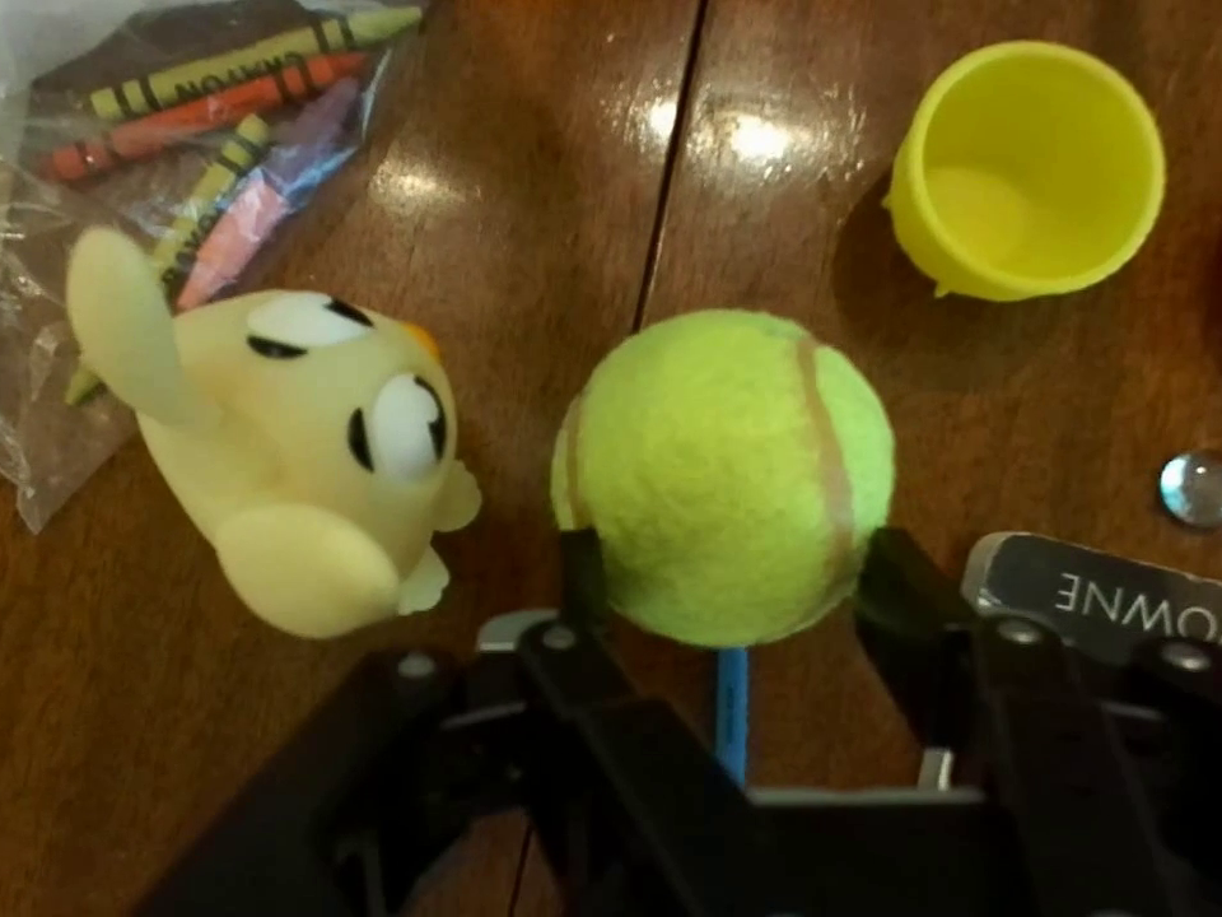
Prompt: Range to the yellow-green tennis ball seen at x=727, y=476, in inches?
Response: Roughly 5.8 in.

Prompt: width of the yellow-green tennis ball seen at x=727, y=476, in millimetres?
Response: Around 55 mm, I'd say.

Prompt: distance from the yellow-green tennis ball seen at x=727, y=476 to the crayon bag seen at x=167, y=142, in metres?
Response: Just about 0.171 m.

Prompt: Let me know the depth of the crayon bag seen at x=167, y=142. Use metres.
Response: The depth is 0.231 m.

